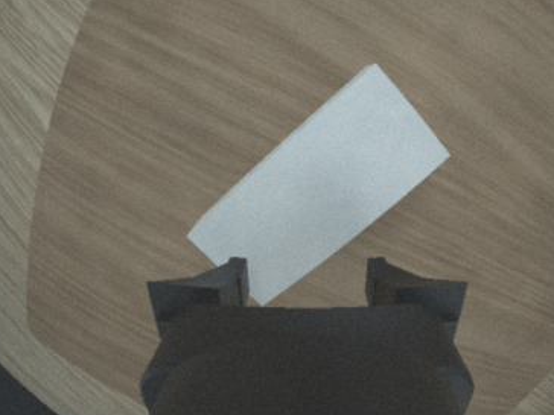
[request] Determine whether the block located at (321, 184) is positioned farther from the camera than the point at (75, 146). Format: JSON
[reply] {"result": false}
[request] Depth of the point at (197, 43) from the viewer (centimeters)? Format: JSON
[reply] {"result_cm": 15.2}
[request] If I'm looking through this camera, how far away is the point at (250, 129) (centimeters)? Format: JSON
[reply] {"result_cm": 16.4}
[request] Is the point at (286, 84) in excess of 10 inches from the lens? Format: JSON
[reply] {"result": false}
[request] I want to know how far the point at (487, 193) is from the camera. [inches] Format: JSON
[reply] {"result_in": 6.4}
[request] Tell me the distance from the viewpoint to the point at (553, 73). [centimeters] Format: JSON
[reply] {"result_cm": 13.4}
